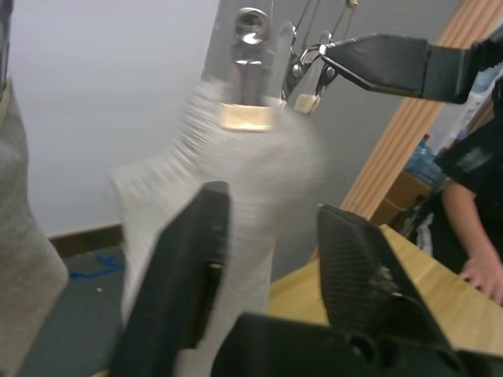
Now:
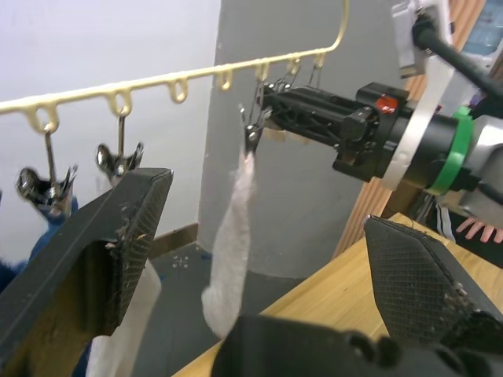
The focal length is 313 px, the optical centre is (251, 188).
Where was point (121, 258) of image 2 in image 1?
on the gripper
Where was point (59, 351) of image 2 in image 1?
on the gripper
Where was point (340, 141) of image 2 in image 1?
moved
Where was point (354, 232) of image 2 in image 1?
hidden
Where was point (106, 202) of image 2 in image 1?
on the gripper
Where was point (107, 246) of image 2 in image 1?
on the gripper
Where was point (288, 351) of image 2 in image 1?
on the gripper
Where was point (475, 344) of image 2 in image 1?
on the gripper
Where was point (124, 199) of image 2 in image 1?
on the gripper
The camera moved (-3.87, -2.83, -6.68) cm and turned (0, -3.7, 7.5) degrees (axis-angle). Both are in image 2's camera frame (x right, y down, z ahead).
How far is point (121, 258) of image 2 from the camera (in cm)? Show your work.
Match in image 1: it moves with the camera, so can't triangulate
Estimated depth ≈ 6.3 cm
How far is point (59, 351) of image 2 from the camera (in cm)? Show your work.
Match in image 1: it moves with the camera, so can't triangulate
Estimated depth ≈ 6.1 cm
